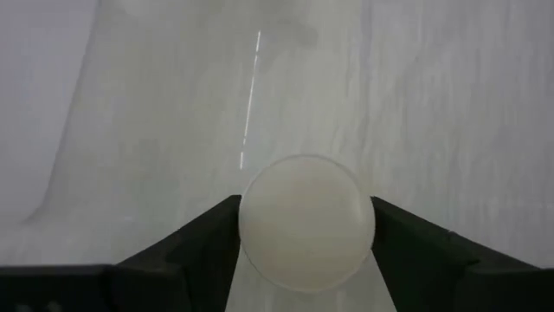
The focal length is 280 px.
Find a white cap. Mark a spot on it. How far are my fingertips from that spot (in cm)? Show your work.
Where the fingertips would meet: pixel (305, 207), depth ≈ 11.0 cm
White cap: pixel (306, 220), depth ≈ 8.7 cm
Forward = object depth - fingertip depth = 8.7 - 11.0 = -2.3 cm
Right of the fingertips ≈ -0.2 cm
Down from the fingertips ≈ 0.0 cm
Total distance = √(forward² + right² + down²) = √((-2.3)² + (-0.2)² + 0.0²) = 2.3 cm
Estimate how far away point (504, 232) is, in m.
0.146
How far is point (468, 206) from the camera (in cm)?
14.9
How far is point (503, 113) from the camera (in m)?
0.160
